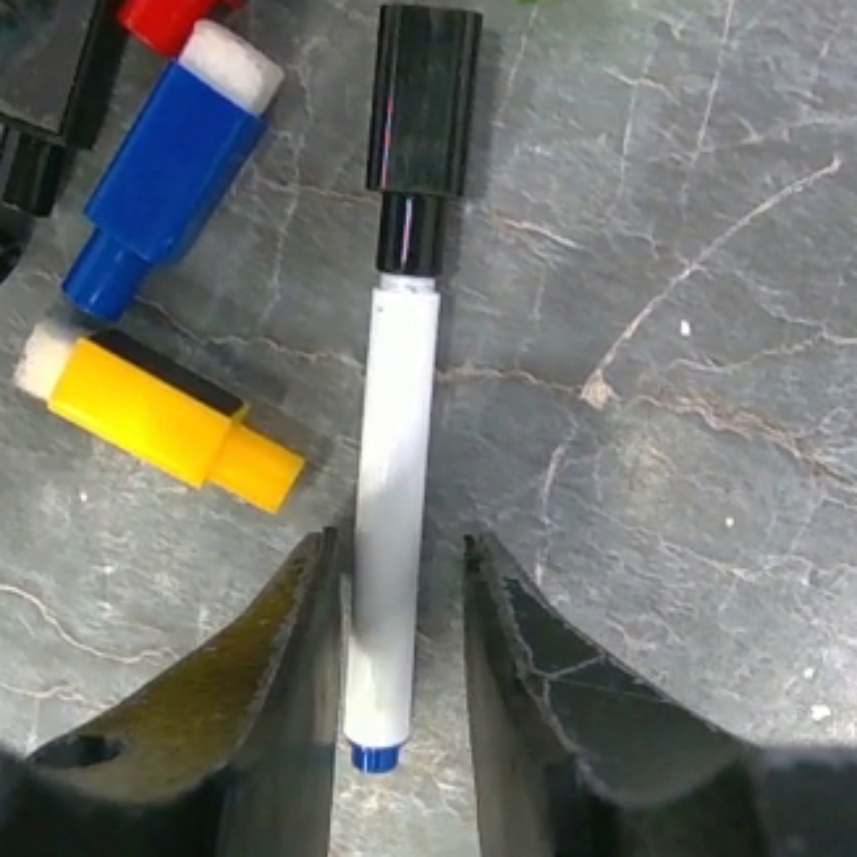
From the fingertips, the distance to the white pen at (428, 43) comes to 71 mm.
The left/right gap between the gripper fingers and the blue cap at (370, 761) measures 5 mm left.
